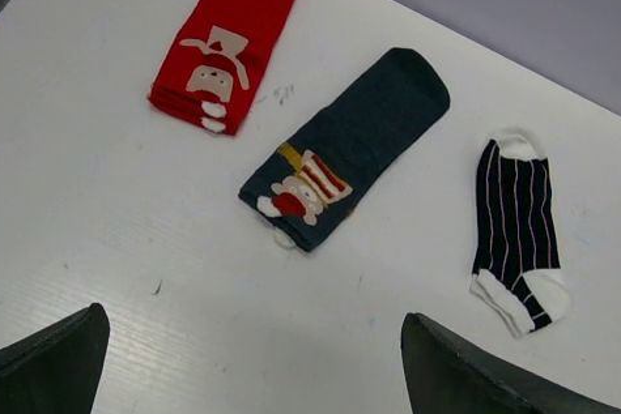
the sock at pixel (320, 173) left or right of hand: right
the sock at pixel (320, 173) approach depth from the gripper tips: 26.0 centimeters
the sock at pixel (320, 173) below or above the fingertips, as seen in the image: above
